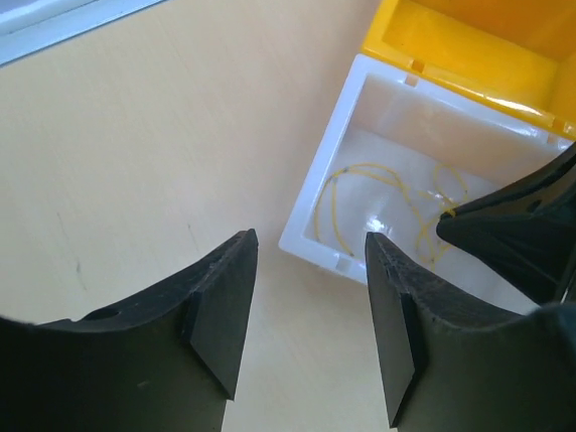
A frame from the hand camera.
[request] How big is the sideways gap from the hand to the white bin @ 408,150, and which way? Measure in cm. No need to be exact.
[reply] 7 right
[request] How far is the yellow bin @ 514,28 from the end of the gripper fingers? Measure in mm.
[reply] 266
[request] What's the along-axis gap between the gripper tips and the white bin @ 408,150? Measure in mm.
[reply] 132
